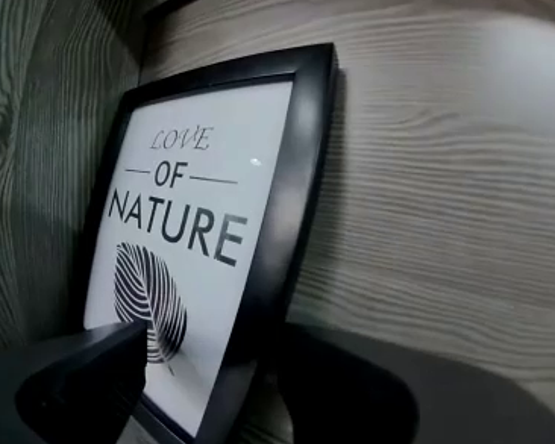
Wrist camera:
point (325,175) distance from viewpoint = 10.6 cm
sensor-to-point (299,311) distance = 11.5 cm
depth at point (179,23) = 12.7 cm
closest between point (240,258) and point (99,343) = Point (99,343)
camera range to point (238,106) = 9.7 cm
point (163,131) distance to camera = 11.5 cm
